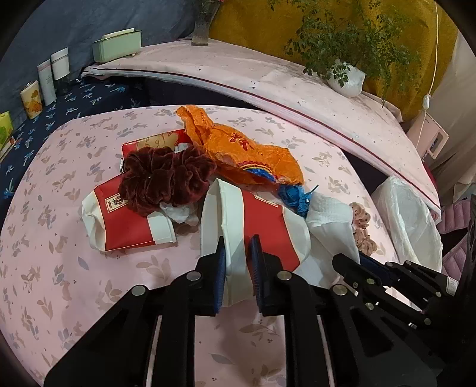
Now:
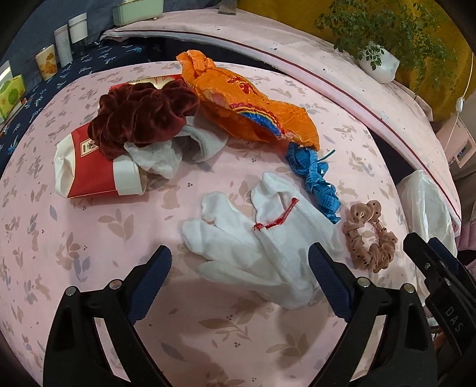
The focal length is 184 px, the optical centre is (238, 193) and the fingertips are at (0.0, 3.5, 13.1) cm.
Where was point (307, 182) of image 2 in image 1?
[298, 212]
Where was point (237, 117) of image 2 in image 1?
[240, 170]
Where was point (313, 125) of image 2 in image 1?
[296, 162]
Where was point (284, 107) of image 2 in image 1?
[271, 150]
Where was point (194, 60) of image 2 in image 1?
[194, 116]
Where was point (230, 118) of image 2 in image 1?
[233, 170]
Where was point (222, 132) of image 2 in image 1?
[225, 180]
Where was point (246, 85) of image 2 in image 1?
[243, 141]
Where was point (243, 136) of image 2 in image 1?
[243, 182]
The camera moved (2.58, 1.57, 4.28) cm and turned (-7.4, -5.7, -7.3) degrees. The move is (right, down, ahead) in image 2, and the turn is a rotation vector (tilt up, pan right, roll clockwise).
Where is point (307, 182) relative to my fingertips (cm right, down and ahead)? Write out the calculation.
Same point in image 1: (298, 212)
Lens distortion: too large to triangulate
Depth by eye ≈ 15.6 cm
Right of the camera ≈ 6.2 cm
Down from the camera ≈ -1.0 cm
From the fingertips = (right, down, depth) - fingertips = (6.2, -1.0, 15.6) - (0.0, 3.5, 13.1) = (6.2, -4.5, 2.5) cm
Between the fingers? no
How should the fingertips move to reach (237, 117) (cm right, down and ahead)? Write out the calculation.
Same point in image 1: (240, 170)
Lens distortion: too large to triangulate
Depth by eye ≈ 14.2 cm
Right of the camera ≈ -0.1 cm
Down from the camera ≈ -6.2 cm
From the fingertips = (right, down, depth) - fingertips = (-0.1, -6.2, 14.2) - (0.0, 3.5, 13.1) = (-0.1, -9.7, 1.1) cm
Between the fingers? no
